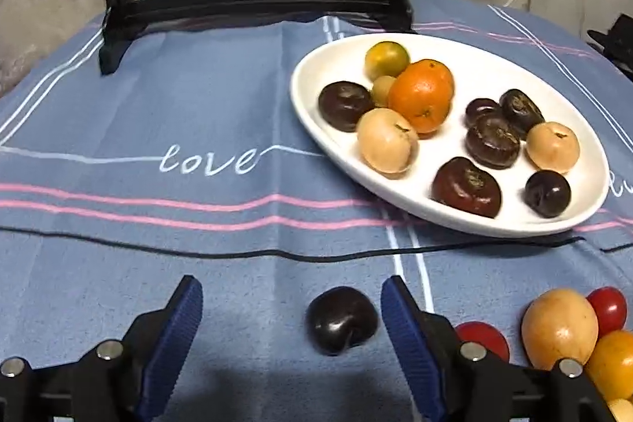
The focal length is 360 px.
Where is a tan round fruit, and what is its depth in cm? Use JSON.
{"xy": [388, 141], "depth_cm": 19.5}
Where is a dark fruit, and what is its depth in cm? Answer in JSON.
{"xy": [462, 186], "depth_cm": 17.3}
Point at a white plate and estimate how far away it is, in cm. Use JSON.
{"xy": [481, 73], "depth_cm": 30.2}
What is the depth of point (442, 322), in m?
0.087
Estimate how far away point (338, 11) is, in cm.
38.9
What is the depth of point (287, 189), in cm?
19.9
